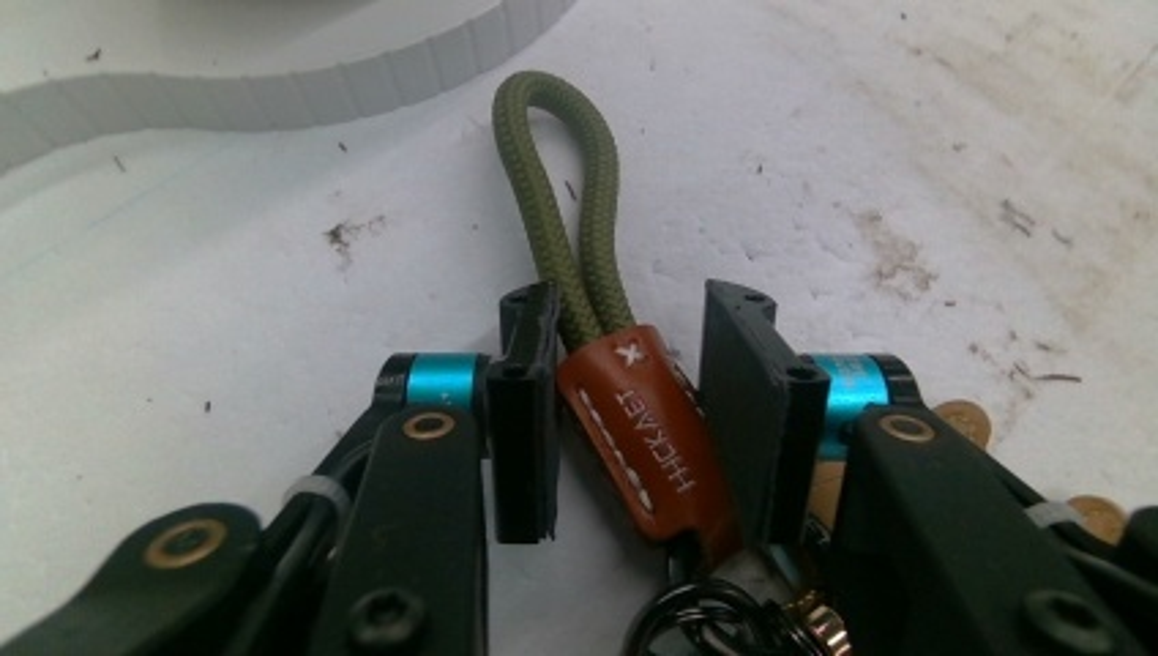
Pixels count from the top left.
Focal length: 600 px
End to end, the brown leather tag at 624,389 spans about 4 centimeters.
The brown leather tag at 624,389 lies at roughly 9 centimeters from the camera.
